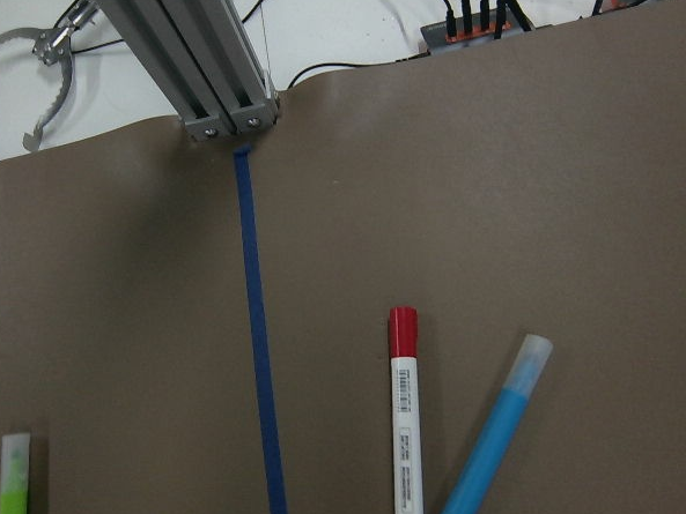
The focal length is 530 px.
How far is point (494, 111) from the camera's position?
0.370m

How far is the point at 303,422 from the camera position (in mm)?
331

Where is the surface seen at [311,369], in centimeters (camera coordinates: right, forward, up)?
(-2.0, 34.0, -7.2)

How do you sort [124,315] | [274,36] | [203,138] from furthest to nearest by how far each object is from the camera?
[274,36] > [203,138] > [124,315]

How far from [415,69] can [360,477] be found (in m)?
0.280

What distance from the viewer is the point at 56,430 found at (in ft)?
1.167

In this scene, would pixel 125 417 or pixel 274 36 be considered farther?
pixel 274 36

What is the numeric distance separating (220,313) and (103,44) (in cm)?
38.8

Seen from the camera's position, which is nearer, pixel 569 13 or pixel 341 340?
pixel 341 340

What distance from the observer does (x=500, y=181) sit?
13.97 inches

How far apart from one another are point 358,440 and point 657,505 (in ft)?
0.547

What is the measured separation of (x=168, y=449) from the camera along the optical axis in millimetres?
340

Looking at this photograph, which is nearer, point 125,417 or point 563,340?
point 563,340

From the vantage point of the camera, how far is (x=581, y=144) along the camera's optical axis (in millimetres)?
353

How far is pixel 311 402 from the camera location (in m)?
0.334

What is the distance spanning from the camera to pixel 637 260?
1.073 feet

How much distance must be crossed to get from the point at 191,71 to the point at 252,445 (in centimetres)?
24.9

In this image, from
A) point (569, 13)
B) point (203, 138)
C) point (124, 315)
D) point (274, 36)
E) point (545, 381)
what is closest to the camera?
point (545, 381)

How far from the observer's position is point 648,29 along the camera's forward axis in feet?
1.209

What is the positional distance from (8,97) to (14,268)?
11.16 inches

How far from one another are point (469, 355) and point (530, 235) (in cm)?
8.7

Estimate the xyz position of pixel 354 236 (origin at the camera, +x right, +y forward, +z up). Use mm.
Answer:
(8, 360, 14)

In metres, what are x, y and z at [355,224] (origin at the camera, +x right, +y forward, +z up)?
(0.009, 0.362, 0.022)
